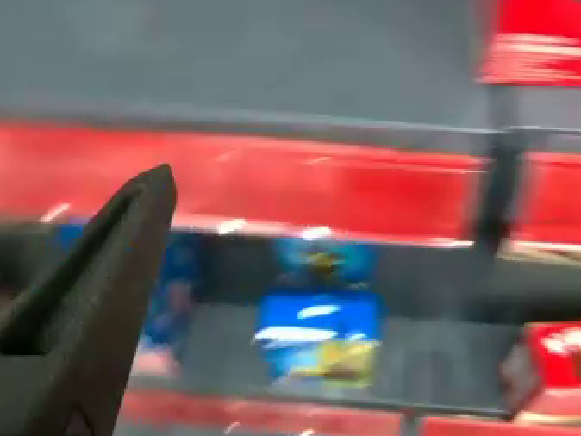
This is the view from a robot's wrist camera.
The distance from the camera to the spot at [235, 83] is 225 millimetres.
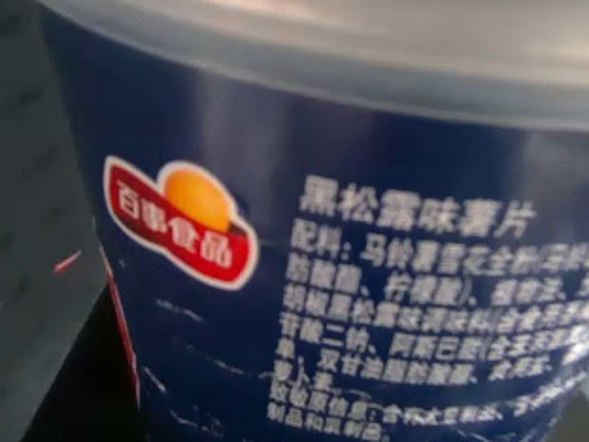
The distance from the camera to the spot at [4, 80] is 173 millimetres.
